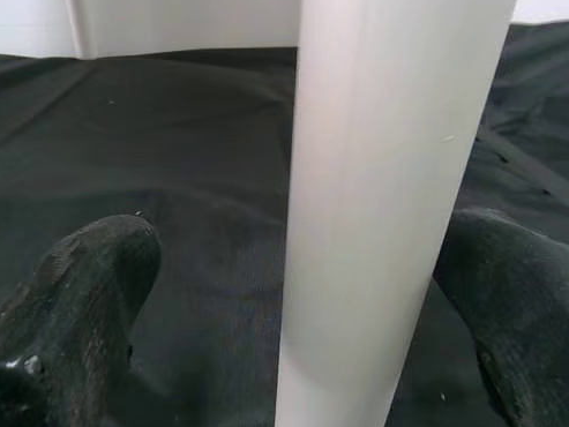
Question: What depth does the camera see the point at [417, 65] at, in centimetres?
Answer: 6.3 cm.

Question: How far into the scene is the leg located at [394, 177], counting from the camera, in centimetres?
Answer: 7.0 cm.

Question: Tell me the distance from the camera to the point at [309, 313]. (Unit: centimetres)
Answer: 9.2 cm.

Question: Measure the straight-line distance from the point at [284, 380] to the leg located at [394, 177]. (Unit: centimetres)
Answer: 6.2 cm.

